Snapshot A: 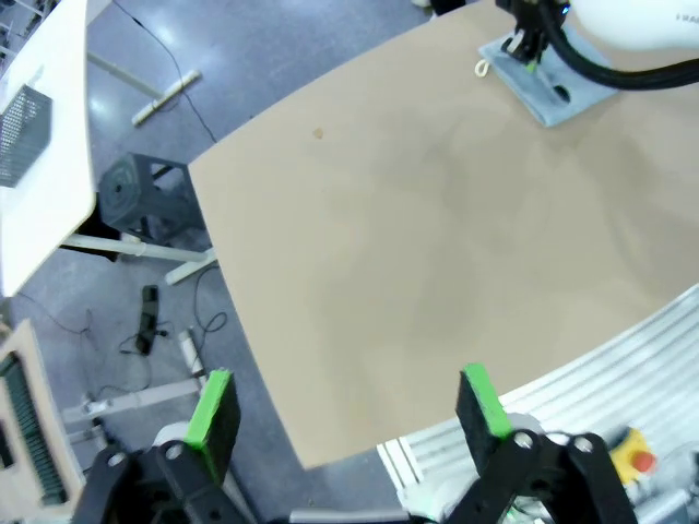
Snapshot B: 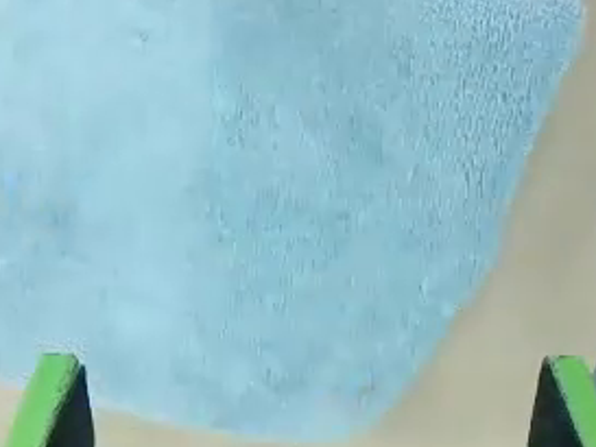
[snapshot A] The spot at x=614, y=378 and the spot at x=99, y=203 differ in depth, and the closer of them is the spot at x=614, y=378.
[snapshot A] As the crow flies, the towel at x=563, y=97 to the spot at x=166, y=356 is 1898 millimetres.
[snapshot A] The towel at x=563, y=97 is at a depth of 518 millimetres.
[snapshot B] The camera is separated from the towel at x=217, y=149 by 216 millimetres.
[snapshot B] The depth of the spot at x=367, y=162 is 214 millimetres.
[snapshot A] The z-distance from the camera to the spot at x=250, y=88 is 1755 millimetres.
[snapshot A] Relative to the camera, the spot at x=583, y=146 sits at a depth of 508 millimetres.
